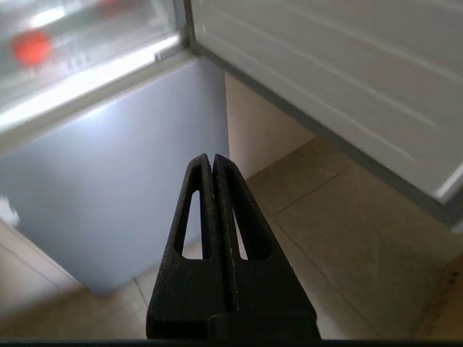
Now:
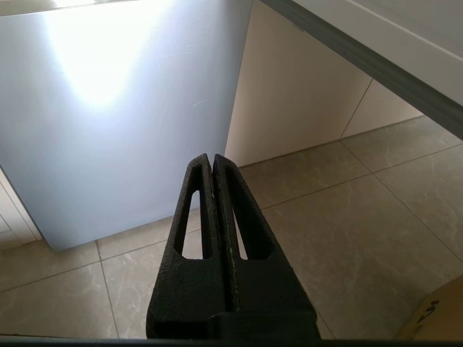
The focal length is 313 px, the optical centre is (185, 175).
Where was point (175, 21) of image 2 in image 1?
[160, 96]
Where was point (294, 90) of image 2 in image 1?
hidden
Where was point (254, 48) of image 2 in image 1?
[236, 81]
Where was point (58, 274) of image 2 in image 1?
[109, 315]
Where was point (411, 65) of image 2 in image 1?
[367, 150]
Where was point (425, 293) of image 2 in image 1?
[446, 261]
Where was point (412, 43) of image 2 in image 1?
[363, 134]
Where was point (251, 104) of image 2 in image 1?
[246, 125]
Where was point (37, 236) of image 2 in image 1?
[82, 286]
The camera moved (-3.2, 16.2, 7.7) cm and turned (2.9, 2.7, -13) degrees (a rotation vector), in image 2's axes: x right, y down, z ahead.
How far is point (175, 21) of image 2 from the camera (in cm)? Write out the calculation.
In image 1: (160, 96)
Lens distortion: small
With the camera's turn undone = (160, 96) rotated by (-2.9, -2.7, 13) degrees = (162, 107)
Parallax in y = 107 − 21 = 86 px
Pixels from centre = 107 − 175 = -68 px
Depth = (focal length × move down − pixels from centre × move ahead) ÷ parallax = (313 × 16.2 − (-68) × 7.7) ÷ 86 = (5070.6 − (-523.6)) ÷ 86 = 5594.2 ÷ 86 = 65.0 cm
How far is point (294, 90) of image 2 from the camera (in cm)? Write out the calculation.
In image 1: hidden, so can't triangulate
Depth ≈ 107.3 cm
